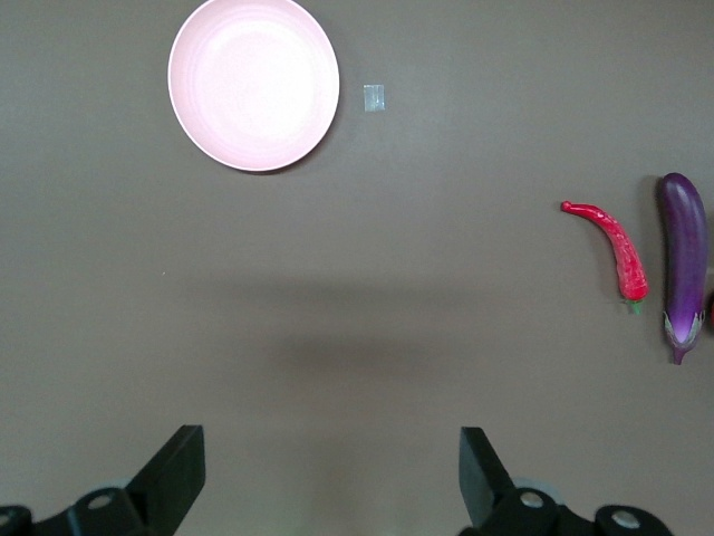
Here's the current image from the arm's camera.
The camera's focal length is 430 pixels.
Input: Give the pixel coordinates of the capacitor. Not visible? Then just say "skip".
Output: skip
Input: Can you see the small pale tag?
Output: yes
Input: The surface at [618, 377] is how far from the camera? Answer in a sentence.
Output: The surface at [618, 377] sits about 58.5 cm away.
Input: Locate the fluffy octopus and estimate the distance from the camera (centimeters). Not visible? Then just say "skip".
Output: skip
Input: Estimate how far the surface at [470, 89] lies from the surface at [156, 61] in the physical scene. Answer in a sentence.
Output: It's about 37.9 cm.
